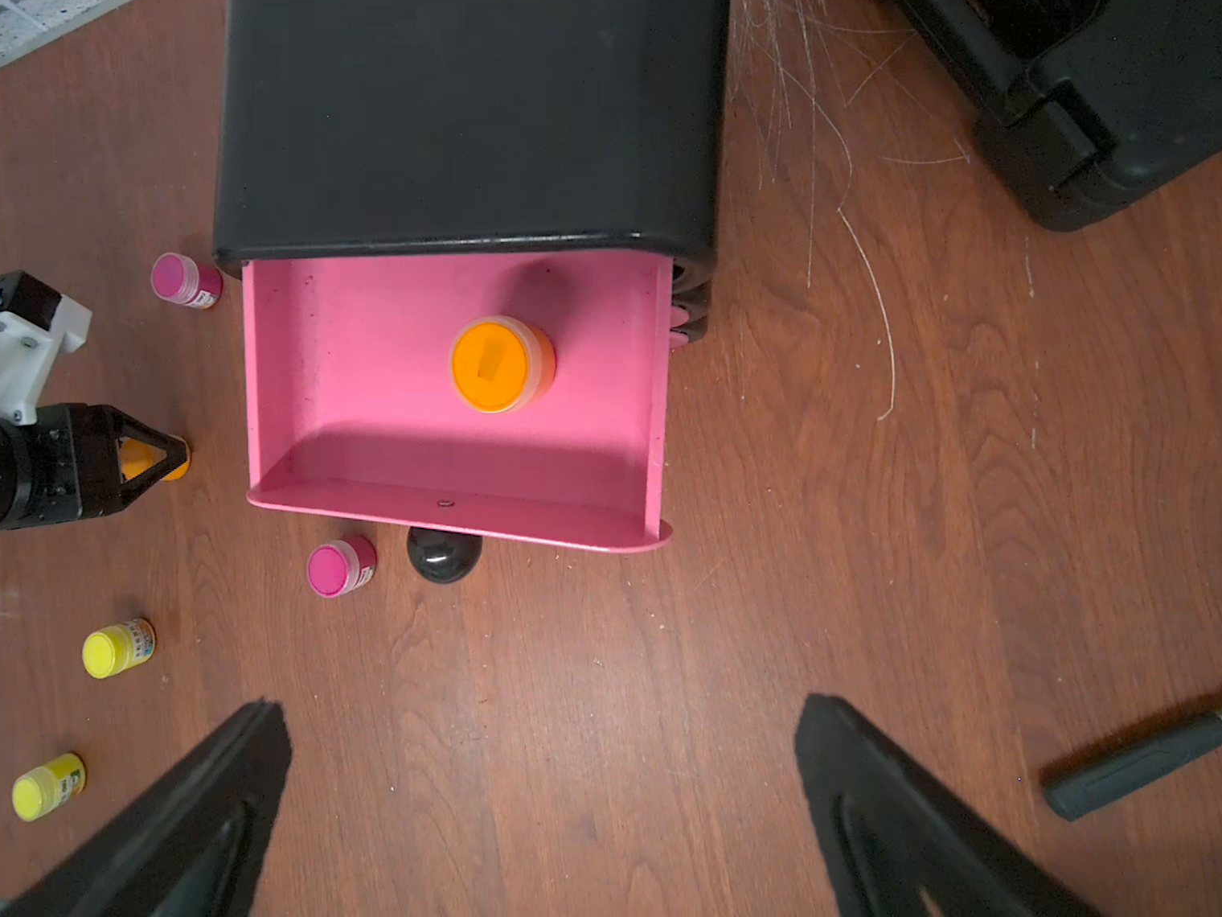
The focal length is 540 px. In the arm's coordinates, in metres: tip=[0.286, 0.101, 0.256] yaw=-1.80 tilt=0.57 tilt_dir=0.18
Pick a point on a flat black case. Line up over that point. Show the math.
Flat black case: at (1138, 77)
Where the gripper would land: (649, 539)
Offset right in the picture: about 0.205 m
Offset up in the picture: about 0.193 m
Picture right, in the arm's axes = (cos(yaw), sin(yaw)) = (cos(-1.80), sin(-1.80)) = (-0.227, -0.974)
Picture up, in the arm's axes = (-sin(yaw), cos(yaw)) = (0.974, -0.227)
Move = offset right * picture right + offset up * picture up = 0.205 * (-0.227, -0.974) + 0.193 * (0.974, -0.227) = (0.141, -0.243) m
Target = tip + move = (0.286, 0.101) + (0.141, -0.243) = (0.427, -0.142) m
Distance to move = sqrt(0.141^2 + (-0.243)^2) = 0.281 m
Lined up already (within 0.02 m)? 0.281 >= 0.02, so no
